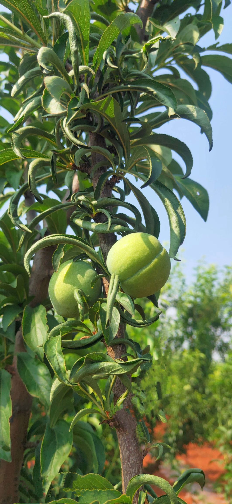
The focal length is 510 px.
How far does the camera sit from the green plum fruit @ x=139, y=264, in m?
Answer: Approximately 0.363 m.
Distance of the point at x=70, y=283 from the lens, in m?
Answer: Approximately 0.416 m.
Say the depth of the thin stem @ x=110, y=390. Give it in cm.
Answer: Approximately 37.1 cm.
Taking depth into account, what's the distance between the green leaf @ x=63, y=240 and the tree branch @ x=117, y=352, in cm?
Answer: Approximately 9.2 cm.
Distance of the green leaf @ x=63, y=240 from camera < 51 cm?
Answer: Yes.
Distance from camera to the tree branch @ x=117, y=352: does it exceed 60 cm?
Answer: No.
